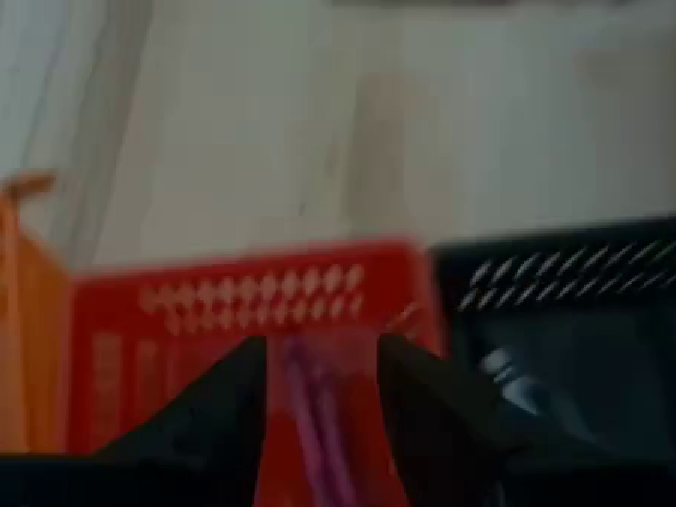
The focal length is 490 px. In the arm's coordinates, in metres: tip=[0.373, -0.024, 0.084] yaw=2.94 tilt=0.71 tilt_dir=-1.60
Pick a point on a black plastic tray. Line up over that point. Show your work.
Black plastic tray: pixel (616, 345)
Where the gripper would land: (347, 397)
Offset right in the image: about 0.099 m
Offset up in the image: about 0.016 m
Image right, in the arm's axes = (cos(yaw), sin(yaw)) = (cos(2.94), sin(2.94)) = (-0.980, 0.200)
Image up, in the arm's axes = (-sin(yaw), cos(yaw)) = (-0.200, -0.980)
Move = offset right * image right + offset up * image up = 0.099 * (-0.980, 0.200) + 0.016 * (-0.200, -0.980) = (-0.100, 0.004) m
New position = tip + move = (0.373, -0.024) + (-0.100, 0.004) = (0.273, -0.020) m
Distance to move = sqrt((-0.100)^2 + 0.004^2) = 0.100 m
Lined up before the move (within 0.02 m)? 0.100 >= 0.02, so no
